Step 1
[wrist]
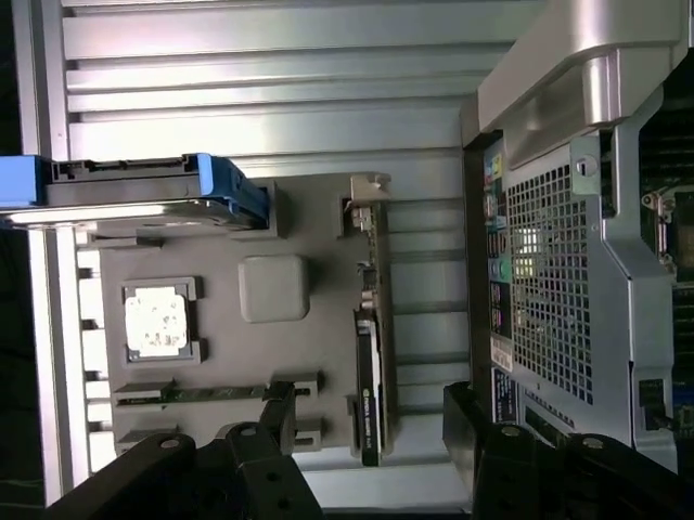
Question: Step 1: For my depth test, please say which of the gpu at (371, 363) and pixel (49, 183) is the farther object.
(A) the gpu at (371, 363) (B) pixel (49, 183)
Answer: A

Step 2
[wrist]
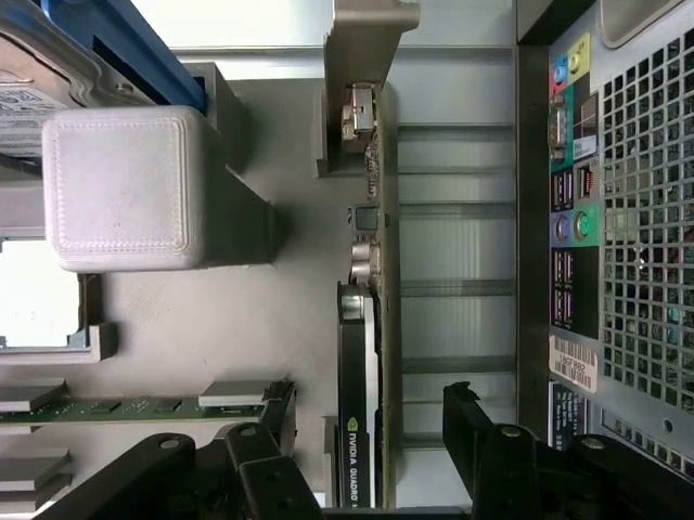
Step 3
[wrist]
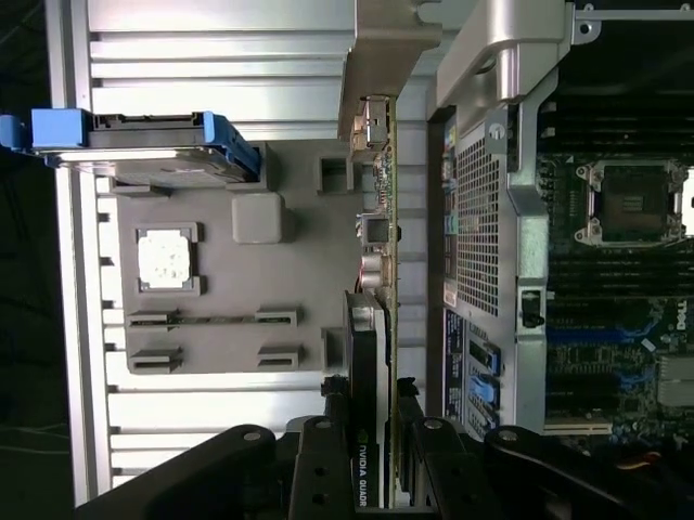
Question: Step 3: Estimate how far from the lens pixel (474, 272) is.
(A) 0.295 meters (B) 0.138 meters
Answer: A

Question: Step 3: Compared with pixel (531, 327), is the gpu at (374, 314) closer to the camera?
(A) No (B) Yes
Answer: B

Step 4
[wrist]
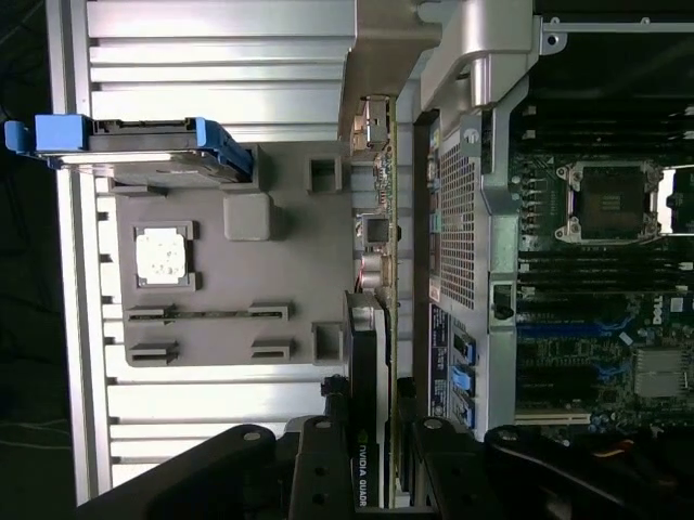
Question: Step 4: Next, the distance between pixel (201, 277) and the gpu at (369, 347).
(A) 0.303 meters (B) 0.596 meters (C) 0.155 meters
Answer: A

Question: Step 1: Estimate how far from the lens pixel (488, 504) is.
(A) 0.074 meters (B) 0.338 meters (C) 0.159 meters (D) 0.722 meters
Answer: A

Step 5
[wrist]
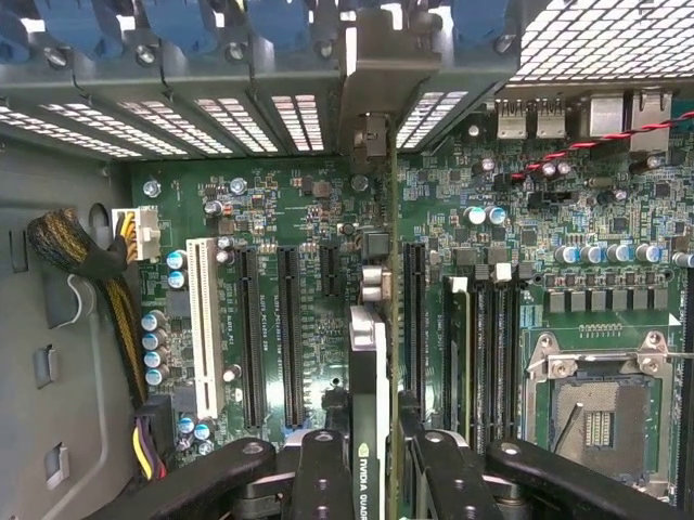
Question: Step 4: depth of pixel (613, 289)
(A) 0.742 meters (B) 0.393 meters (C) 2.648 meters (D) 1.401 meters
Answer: B

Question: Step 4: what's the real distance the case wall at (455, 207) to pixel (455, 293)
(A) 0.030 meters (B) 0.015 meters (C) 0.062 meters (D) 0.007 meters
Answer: C

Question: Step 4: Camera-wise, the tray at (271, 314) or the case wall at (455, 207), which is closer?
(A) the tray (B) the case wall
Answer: B

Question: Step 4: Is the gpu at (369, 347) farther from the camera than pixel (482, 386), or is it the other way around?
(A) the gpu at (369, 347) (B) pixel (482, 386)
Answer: B

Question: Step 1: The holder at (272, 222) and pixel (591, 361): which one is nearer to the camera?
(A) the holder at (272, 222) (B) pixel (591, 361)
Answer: B

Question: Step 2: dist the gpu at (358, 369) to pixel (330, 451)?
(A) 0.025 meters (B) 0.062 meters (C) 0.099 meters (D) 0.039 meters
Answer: B

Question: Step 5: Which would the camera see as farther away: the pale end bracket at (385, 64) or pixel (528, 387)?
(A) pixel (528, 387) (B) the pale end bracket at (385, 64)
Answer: A

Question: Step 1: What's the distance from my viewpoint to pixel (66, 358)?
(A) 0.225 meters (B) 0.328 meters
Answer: B

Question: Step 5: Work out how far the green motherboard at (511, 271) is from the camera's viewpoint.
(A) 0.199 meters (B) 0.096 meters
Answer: A

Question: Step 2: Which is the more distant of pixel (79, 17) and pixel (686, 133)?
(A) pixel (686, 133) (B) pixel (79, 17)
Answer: A

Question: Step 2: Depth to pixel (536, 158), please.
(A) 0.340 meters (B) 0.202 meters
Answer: B

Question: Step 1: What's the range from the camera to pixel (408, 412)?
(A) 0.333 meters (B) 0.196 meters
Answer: A

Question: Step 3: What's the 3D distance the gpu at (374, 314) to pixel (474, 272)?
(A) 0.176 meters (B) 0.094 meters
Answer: A

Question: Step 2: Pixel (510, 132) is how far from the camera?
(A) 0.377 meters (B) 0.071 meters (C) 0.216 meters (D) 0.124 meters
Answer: C

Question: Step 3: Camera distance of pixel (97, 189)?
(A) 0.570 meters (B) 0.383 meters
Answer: B

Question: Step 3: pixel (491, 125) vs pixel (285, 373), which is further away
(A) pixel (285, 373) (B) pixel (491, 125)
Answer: A

